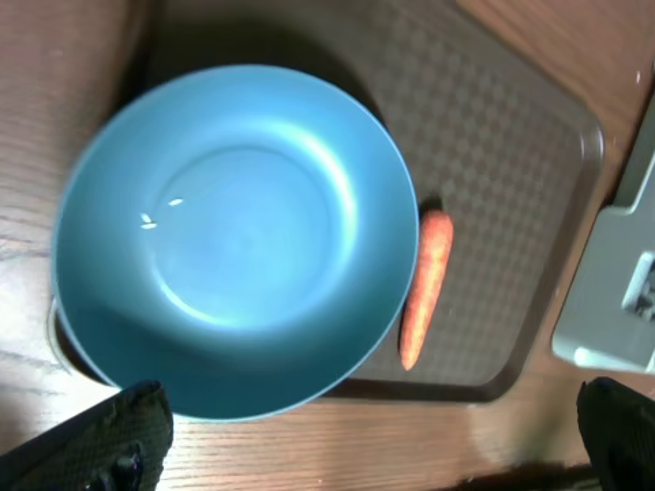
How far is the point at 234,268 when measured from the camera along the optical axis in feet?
0.960

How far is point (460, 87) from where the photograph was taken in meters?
0.333

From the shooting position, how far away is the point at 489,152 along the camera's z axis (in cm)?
36.2

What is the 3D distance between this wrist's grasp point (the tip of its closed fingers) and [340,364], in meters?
0.204

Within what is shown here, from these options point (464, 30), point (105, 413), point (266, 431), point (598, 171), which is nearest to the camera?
point (105, 413)

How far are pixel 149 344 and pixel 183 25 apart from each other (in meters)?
0.180

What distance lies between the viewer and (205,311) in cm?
29.2

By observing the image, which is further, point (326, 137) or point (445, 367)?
point (445, 367)

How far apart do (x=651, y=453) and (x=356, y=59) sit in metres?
0.277

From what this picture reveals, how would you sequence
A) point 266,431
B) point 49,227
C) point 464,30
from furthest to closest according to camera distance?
point 266,431, point 464,30, point 49,227

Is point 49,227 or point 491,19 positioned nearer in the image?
point 49,227

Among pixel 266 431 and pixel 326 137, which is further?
pixel 266 431

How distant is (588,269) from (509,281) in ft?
0.361

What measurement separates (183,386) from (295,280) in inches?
3.80

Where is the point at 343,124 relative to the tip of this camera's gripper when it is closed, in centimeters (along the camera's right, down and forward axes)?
(0.1, -10.7, 17.3)

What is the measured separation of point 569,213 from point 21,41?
17.53 inches

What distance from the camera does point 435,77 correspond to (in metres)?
0.321

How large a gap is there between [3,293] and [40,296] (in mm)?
16

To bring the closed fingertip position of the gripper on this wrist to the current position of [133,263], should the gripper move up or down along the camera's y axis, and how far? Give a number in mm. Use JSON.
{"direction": "up", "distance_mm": 24}

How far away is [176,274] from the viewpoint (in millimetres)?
279

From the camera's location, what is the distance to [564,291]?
0.461 meters

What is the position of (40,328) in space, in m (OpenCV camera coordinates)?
(-0.157, 0.045, 0.259)

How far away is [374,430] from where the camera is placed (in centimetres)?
39.1

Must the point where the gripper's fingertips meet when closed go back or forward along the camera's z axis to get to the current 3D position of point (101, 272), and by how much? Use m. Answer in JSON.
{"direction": "forward", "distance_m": 0.149}

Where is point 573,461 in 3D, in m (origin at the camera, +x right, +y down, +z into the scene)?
(0.336, 0.295, 0.568)

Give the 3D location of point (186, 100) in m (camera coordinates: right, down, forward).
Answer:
(-0.069, -0.071, 0.225)

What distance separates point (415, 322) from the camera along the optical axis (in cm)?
35.1
